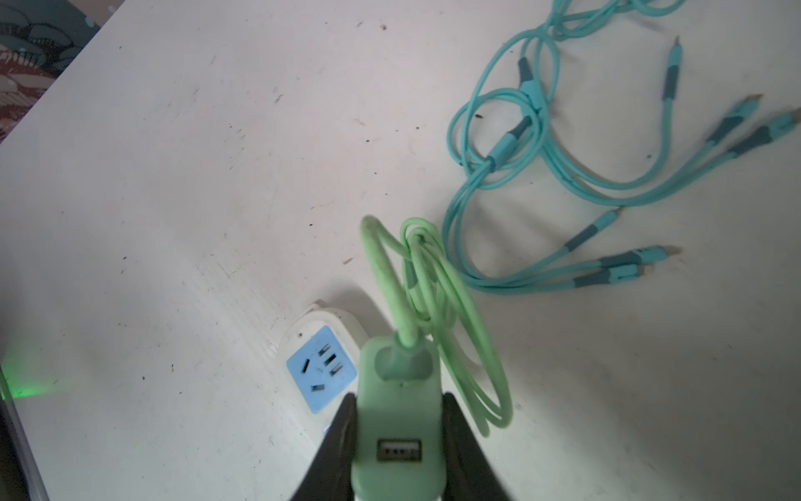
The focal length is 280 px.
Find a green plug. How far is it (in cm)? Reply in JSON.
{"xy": [399, 433], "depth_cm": 7.8}
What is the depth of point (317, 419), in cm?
15.8
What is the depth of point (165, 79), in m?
0.291
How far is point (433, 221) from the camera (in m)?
0.198
